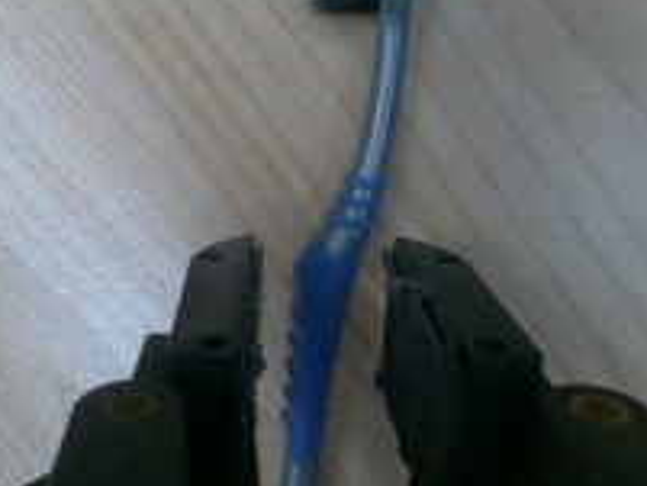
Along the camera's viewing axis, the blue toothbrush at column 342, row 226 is 12.0 cm out.
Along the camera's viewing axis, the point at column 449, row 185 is 12.9 cm out.
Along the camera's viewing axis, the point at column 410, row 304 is 9.1 cm out.
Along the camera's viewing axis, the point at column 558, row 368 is 13.4 cm out.
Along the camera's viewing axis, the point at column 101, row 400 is 7.1 cm out.
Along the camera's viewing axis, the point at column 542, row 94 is 12.8 cm out.
